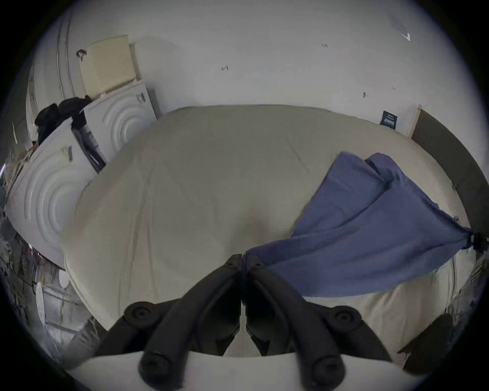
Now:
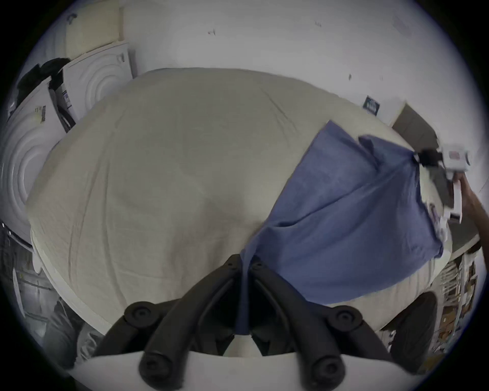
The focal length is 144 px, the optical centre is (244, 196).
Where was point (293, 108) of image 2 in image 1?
[315, 151]
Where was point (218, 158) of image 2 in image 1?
[251, 227]
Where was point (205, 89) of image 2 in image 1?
[229, 138]
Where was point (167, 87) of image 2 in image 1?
[192, 134]
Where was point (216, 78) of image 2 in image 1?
[237, 119]
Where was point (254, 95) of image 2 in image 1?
[277, 140]
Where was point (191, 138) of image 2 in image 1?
[224, 204]
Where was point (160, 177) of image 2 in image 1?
[202, 246]
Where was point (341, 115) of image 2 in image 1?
[362, 145]
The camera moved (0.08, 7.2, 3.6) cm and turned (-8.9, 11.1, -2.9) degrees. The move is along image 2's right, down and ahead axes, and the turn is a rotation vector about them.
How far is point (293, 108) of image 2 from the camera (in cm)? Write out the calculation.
In image 1: (315, 151)
Lens distortion: too large to triangulate
Depth ~ 35.3 cm
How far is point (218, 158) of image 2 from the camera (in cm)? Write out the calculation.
In image 1: (251, 227)
Lens distortion: small
Without the rotation = (251, 227) rotated by (8.9, -11.1, 2.9) degrees = (222, 204)
Disparity in y = 204 - 158 = 46 px
Pixels from centre = 204 - 196 = 8 px
Depth = (focal length * move down - pixels from centre * move ahead) / disparity = (144 * 7.2 - 8 * 3.6) / 46 = (1036.8 - 28.8) / 46 = 1008 / 46 = 21.9 cm
